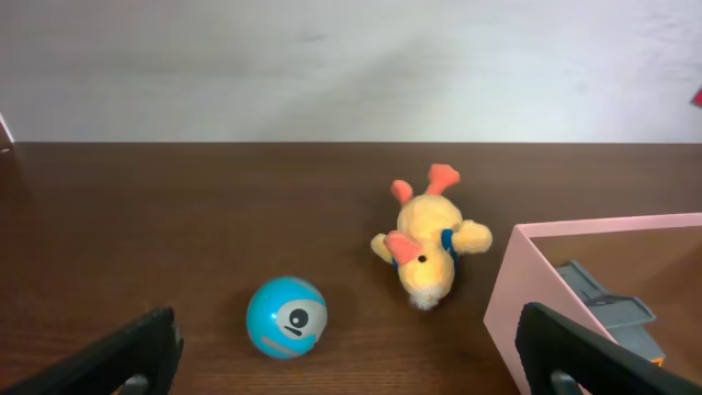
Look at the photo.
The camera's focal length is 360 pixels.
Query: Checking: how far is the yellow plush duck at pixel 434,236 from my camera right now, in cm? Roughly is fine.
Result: 33 centimeters
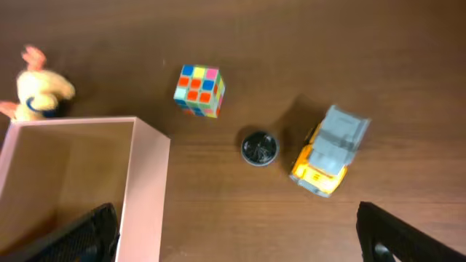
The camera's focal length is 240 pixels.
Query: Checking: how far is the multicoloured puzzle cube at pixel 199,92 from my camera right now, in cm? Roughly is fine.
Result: 34 centimeters
